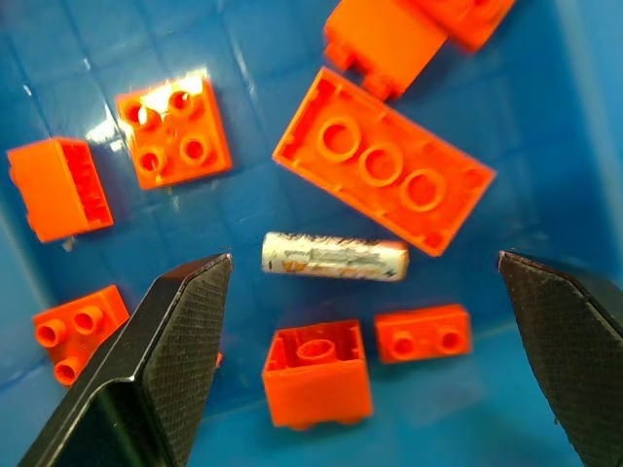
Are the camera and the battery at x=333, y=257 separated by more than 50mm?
yep
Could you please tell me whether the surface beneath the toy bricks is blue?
Yes, the surface beneath the bricks is blue.
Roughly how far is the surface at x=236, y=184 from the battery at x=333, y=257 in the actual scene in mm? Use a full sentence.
From the surface at x=236, y=184 to the battery at x=333, y=257 it is 43mm.
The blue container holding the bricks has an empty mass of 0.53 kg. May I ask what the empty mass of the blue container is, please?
The blue container has an empty mass of 0.53 kg.
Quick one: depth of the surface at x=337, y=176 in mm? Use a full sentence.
The surface at x=337, y=176 has a depth from the camera of 122mm.
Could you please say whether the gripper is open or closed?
The gripper is open, with its fingers spread apart.
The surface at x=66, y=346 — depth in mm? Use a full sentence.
The estimated depth of the surface at x=66, y=346 from the camera is 136mm.
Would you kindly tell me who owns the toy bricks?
Sorry, I can't tell from the photo.
